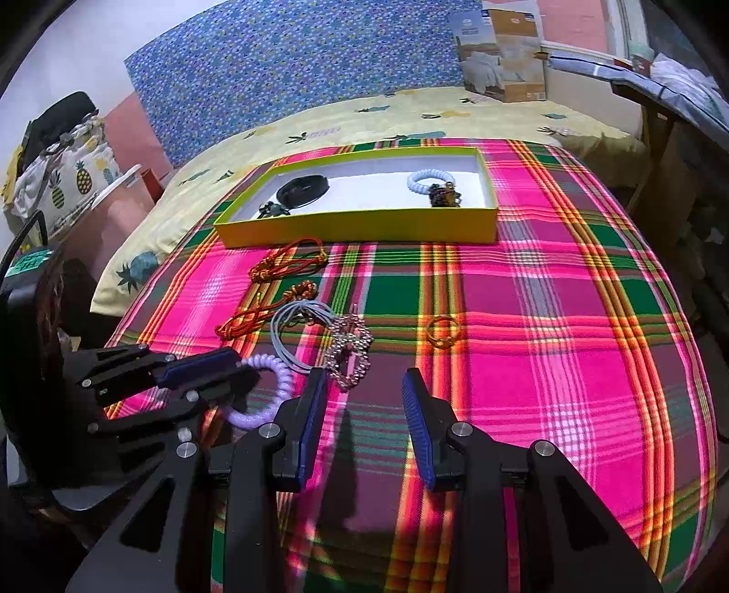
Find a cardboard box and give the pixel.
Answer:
[501,55]

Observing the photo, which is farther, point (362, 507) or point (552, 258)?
point (552, 258)

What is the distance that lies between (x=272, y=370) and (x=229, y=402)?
3.5 centimetres

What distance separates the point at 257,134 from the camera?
1.063 meters

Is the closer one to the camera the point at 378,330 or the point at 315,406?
the point at 315,406

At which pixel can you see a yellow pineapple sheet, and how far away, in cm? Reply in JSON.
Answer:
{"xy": [365, 119], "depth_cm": 90.1}

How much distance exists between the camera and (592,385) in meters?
0.117

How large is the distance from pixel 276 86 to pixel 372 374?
4.953ft

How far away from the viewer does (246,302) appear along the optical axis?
0.218m

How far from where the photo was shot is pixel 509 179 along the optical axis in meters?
0.273

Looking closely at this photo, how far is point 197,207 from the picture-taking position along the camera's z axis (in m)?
0.601

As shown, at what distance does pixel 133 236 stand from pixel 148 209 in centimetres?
44.1

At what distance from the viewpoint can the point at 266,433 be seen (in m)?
0.076

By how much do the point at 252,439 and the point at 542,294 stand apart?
0.190 m

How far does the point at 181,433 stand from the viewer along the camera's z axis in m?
0.100

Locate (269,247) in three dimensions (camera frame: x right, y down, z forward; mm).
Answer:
(-93, -58, 266)

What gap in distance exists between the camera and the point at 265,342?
188 millimetres

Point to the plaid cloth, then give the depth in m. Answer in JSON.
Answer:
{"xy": [570, 319], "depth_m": 0.148}

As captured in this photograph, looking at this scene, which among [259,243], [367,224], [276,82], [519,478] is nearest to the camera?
[519,478]

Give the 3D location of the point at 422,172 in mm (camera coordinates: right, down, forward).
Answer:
(69, -155, 293)
